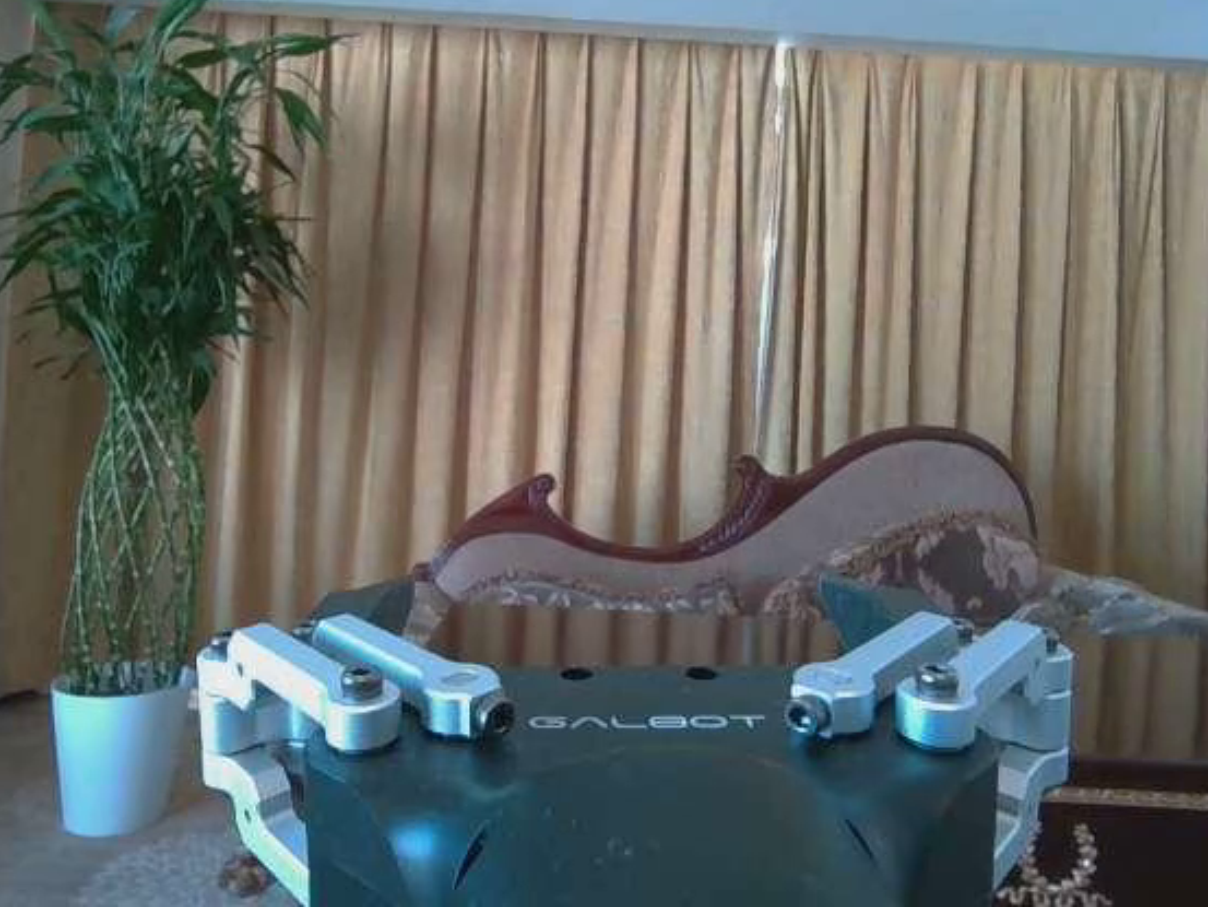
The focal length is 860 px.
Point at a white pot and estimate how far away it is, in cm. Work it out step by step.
Pixel: (119, 741)
Endpoints: (122, 697), (129, 832)
Span in the image = √((129 − 122)² + (832 − 697)²) = 135 px
Physical span ≈ 34.1 cm
Depth = focal length × physical span / span in the image = 860 × 34.1 / 135 = 217.2 cm
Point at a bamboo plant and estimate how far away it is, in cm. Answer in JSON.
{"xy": [151, 239], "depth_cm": 206.8}
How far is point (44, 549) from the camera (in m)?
2.803
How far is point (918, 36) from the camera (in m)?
2.654
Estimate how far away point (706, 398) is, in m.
2.875
